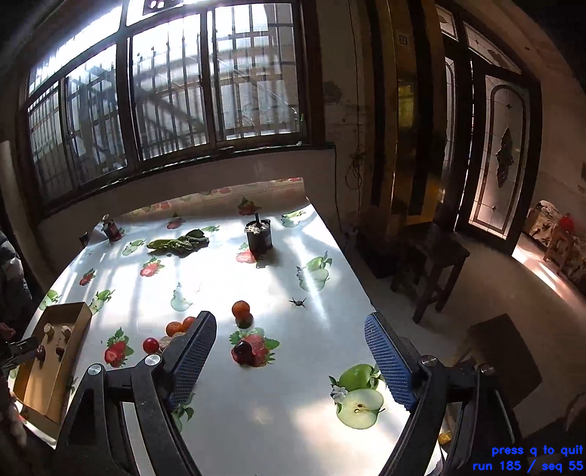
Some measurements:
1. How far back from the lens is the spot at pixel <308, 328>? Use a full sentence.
The spot at pixel <308, 328> is at a depth of 0.345 m.
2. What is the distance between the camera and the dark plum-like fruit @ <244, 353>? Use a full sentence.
The camera depth at the dark plum-like fruit @ <244, 353> is 0.296 m.
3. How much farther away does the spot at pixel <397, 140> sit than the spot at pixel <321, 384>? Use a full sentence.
The difference in camera distance, the spot at pixel <397, 140> minus the spot at pixel <321, 384>, is 0.771 m.
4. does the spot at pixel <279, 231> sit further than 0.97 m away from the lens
No
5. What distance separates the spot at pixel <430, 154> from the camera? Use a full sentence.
In this image, the depth of the spot at pixel <430, 154> is roughly 1.091 m.
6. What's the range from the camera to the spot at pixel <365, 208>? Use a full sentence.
In camera coordinates, the spot at pixel <365, 208> has a depth of 1.549 m.
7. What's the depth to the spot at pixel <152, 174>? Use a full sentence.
The z-distance from the camera to the spot at pixel <152, 174> is 1.191 m.
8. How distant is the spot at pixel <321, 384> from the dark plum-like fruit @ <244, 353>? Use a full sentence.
The spot at pixel <321, 384> lies at a distance from the dark plum-like fruit @ <244, 353> of about 0.117 m.
